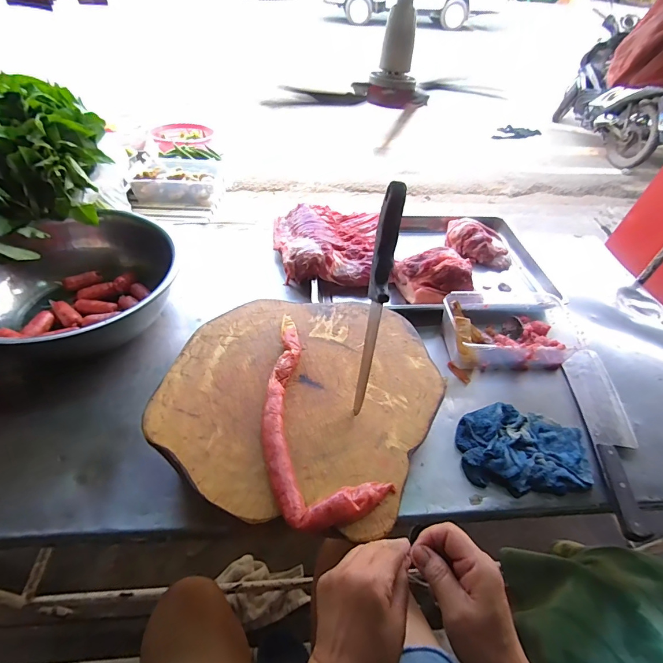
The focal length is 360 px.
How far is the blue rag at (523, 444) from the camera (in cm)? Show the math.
Edge pixels: (454, 436), (592, 474)
Real size ~ 23.6 cm
Size in the image = sqrt((592 - 454)**2 + (474 - 436)**2) = 143 px
Depth = focal length * real size / size in the image = 360 * 23.6 / 143 = 59.4 cm
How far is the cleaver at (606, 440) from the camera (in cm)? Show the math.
Edge pixels: (579, 348), (649, 539)
Real size ~ 35.6 cm
Size in the image = sqrt((649 - 579)**2 + (539 - 348)**2) = 203 px
Depth = focal length * real size / size in the image = 360 * 35.6 / 203 = 63.1 cm
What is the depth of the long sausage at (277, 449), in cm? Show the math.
Edge pixels: (283, 317), (392, 493)
Real size ~ 29.0 cm
Size in the image = sqrt((392 - 283)**2 + (493 - 317)**2) = 207 px
Depth = focal length * real size / size in the image = 360 * 29.0 / 207 = 50.4 cm
